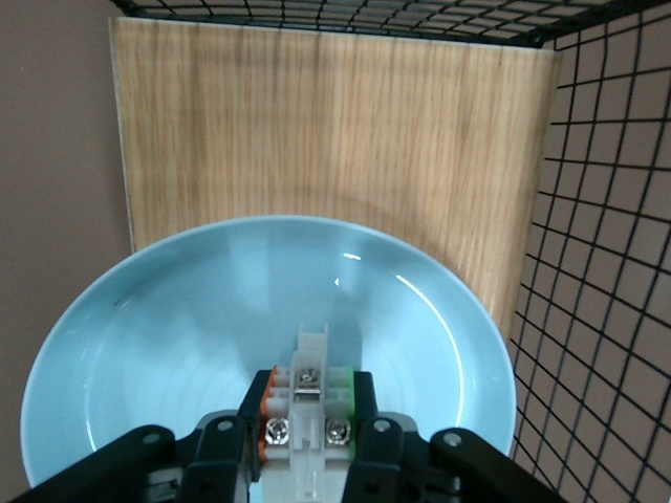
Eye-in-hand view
Prompt: Tell me if the spot at pixel x=475, y=353 is farther away than the spot at pixel x=254, y=235.
Response: Yep.

Prompt: Report the depth difference of the spot at pixel x=565, y=85 with respect to the spot at pixel x=280, y=42. I need it in cm.
Response: Roughly 16.4 centimeters.

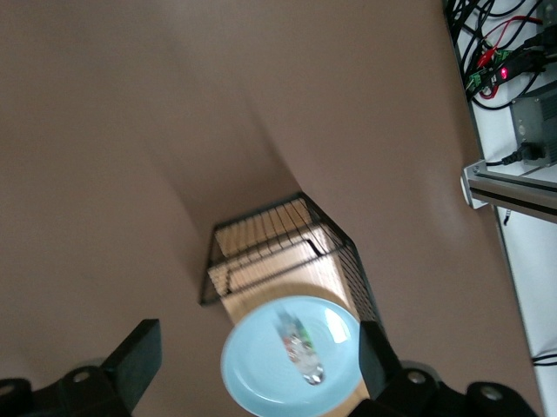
Prompt: Tell me if the spot at pixel x=48, y=136 is farther away than the spot at pixel x=130, y=341.
Response: Yep.

Prompt: Report the depth difference of the spot at pixel x=470, y=116 with respect to the spot at pixel x=369, y=301. I need it in cm.
Response: Roughly 22.6 centimeters.

